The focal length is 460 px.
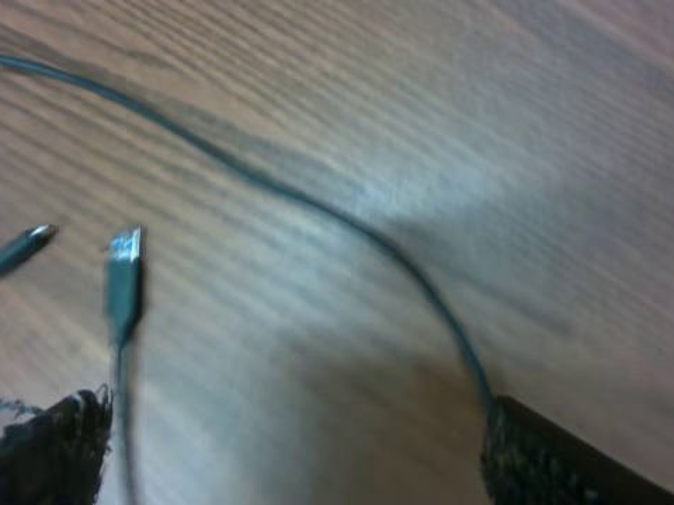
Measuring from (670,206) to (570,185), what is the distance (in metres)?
0.032

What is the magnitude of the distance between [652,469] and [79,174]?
0.824 feet

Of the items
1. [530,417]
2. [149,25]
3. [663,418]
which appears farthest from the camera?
[149,25]

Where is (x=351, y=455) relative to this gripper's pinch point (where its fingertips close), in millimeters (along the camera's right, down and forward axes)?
(13, 45, 83)

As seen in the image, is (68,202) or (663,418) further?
(68,202)

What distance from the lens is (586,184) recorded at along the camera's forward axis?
168mm

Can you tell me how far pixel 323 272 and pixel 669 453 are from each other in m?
0.134

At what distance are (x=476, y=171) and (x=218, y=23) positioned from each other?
0.123 metres

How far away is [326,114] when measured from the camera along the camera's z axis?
0.181 meters

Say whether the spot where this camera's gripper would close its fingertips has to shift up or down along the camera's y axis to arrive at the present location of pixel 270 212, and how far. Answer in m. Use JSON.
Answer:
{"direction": "up", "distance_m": 0.051}

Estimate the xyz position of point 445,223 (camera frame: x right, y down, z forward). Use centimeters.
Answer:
(4.0, -1.1, 17.5)

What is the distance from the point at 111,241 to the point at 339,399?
11.8cm

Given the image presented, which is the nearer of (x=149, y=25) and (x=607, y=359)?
(x=607, y=359)

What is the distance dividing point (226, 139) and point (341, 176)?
0.051 m

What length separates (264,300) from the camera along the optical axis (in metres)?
0.184

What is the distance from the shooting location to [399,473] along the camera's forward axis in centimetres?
17.6

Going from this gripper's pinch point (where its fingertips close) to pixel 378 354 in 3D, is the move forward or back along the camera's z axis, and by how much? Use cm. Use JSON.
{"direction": "forward", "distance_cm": 8.3}

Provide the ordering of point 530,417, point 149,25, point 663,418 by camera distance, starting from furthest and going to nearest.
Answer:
point 149,25
point 663,418
point 530,417

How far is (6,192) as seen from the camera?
201mm

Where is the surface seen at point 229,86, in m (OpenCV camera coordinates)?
(-0.045, -0.070, 0.187)

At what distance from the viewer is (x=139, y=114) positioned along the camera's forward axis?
19.2 centimetres

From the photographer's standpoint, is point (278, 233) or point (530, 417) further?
point (278, 233)

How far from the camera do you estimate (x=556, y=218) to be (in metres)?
0.170

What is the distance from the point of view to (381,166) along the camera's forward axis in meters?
0.178

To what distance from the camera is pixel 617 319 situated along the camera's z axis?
0.546 ft

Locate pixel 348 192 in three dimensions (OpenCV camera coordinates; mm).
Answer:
(4, -23, 180)

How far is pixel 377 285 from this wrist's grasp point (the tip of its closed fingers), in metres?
0.089
